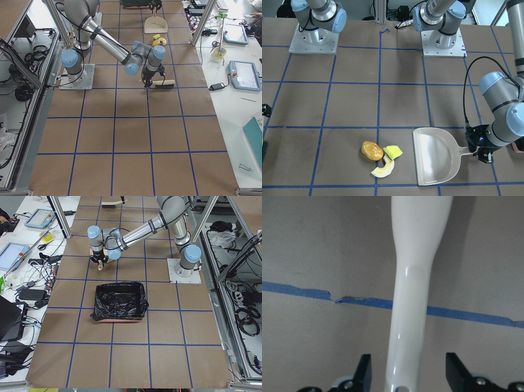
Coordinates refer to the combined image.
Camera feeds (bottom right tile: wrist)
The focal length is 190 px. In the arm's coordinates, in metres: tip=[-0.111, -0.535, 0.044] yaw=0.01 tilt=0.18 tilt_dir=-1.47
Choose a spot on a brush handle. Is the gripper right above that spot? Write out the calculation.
Brush handle: at (413, 278)
Going straight down, the gripper lands at: (408, 362)
Offset right in the image ≈ 0.004 m
Offset up in the image ≈ 0.075 m
Image right, in the arm's axes = (cos(yaw), sin(yaw)) = (cos(0.01), sin(0.01)) = (1.000, 0.010)
Image up, in the arm's axes = (-sin(yaw), cos(yaw)) = (-0.010, 1.000)
Move = offset right · image right + offset up · image up = 0.004 · (1.000, 0.010) + 0.075 · (-0.010, 1.000) = (0.003, 0.075) m
New position = tip + move = (-0.111, -0.535) + (0.003, 0.075) = (-0.108, -0.460) m
Length of the move = √(0.003² + 0.075²) = 0.075 m
Lined up (within 0.02 m)? 0.075 ≥ 0.02, so no
